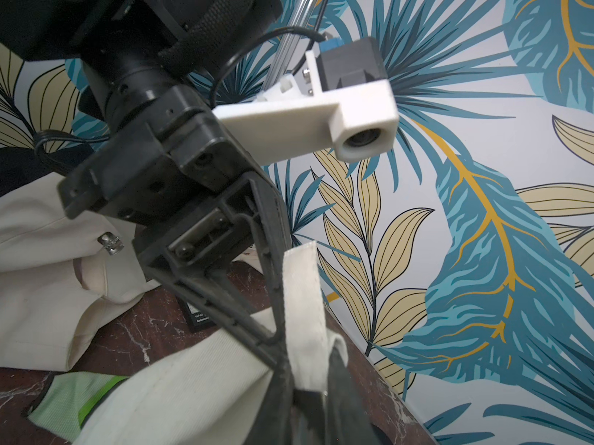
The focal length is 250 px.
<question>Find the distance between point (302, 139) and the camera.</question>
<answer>13.4 cm</answer>
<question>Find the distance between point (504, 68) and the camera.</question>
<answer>45.0 cm</answer>
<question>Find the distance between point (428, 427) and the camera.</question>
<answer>53.6 cm</answer>
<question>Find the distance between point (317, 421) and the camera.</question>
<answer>7.5 cm</answer>
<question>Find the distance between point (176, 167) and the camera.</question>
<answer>9.8 cm</answer>
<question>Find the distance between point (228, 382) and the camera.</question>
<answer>10.9 cm</answer>
